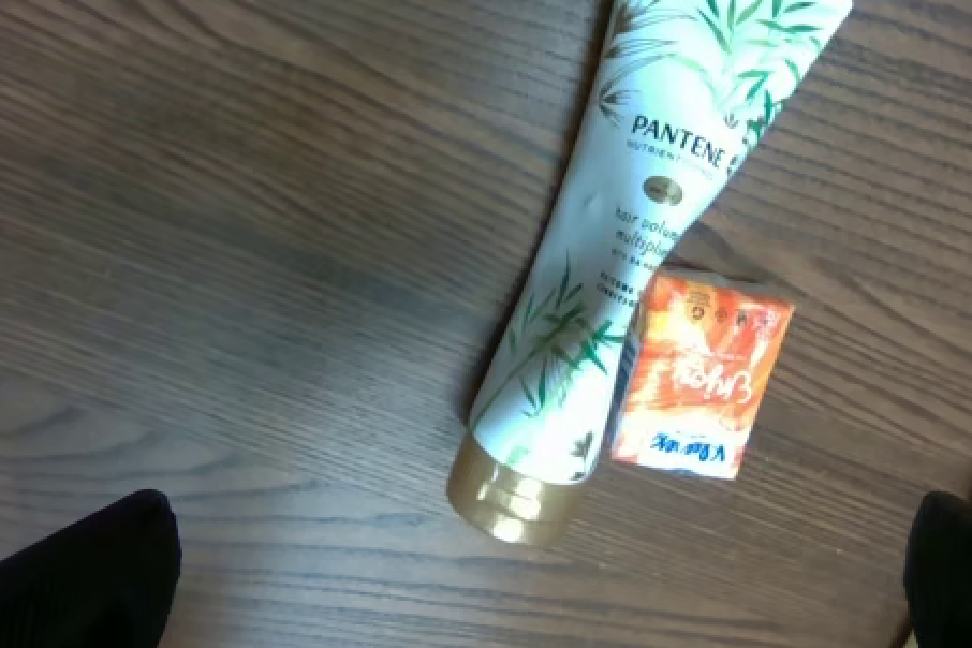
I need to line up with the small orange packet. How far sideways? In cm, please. The sideways correction needed to align the end effector with the small orange packet is 6.2 cm right.
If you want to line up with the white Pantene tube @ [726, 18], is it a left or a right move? The white Pantene tube lies to the gripper's right.
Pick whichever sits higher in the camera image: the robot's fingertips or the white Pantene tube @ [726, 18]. In the camera image, the white Pantene tube @ [726, 18] appears higher than the robot's fingertips.
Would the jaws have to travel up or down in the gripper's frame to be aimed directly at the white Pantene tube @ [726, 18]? To aim directly at the white Pantene tube @ [726, 18], the end effector must shift, in its own frame, up.
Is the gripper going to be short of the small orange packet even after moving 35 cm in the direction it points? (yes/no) No.
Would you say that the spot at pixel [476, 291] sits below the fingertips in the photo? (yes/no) No.
